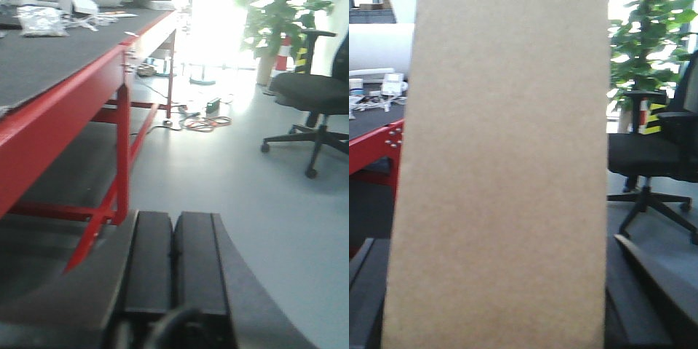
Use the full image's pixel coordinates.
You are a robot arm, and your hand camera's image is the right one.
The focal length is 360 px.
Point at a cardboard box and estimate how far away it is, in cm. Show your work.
Position in the image: (496, 175)
Edge pixels: (400, 172), (605, 176)
Span in the image = √((605 - 400)² + (176 - 172)²) = 205 px
Real span ≈ 4.7 cm
Distance = focal length × real span / span in the image = 360 × 4.7 / 205 = 8.3 cm
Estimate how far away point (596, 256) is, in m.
0.080
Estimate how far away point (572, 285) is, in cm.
8.0
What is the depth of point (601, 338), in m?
0.079
